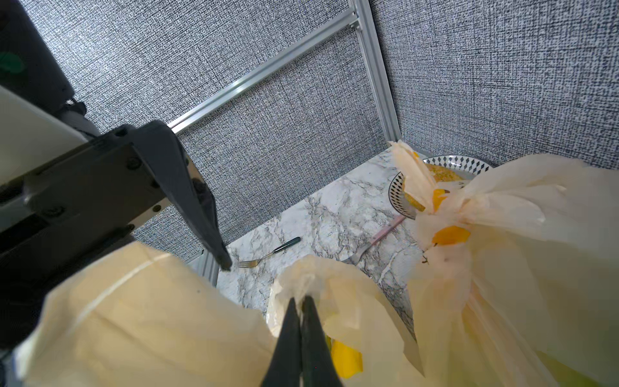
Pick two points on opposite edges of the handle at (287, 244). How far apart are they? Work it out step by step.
Actual span ≈ 9.1 cm
Opposite edges: (272, 252), (300, 238)
Span in the image = √((300 - 272)² + (252 - 238)²) = 31 px
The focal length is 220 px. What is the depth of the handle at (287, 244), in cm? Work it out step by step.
Distance from the camera = focal length · actual span / span in the image = 220 · 9.1 / 31 = 64.6 cm
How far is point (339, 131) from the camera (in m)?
0.766
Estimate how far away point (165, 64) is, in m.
0.578
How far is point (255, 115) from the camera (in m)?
0.685
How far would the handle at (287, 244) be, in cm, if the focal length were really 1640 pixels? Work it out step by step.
Distance from the camera = focal length · actual span / span in the image = 1640 · 9.1 / 31 = 481.4 cm
